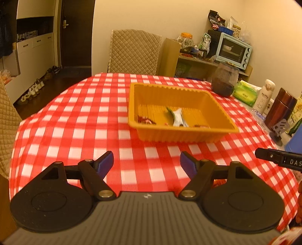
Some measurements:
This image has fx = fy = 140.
The checked tablecloth at column 79, row 120 or the surface at column 139, row 65, farther from camera?

Of the checked tablecloth at column 79, row 120 and the surface at column 139, row 65, the one farther from the camera is the surface at column 139, row 65.

The surface at column 266, row 123 or the surface at column 152, row 11, farther from camera?

Of the surface at column 266, row 123 and the surface at column 152, row 11, the one farther from the camera is the surface at column 152, row 11.

The surface at column 80, row 70 or the surface at column 41, row 51, farther from camera?

Of the surface at column 80, row 70 and the surface at column 41, row 51, the one farther from the camera is the surface at column 80, row 70.

The surface at column 107, row 142 or the surface at column 72, row 30, farther from camera?

Of the surface at column 107, row 142 and the surface at column 72, row 30, the one farther from the camera is the surface at column 72, row 30.

Can you estimate how far the surface at column 266, row 123 is from the checked tablecloth at column 79, row 120?

Measured in 3D, the distance from the checked tablecloth at column 79, row 120 to the surface at column 266, row 123 is 759 mm.

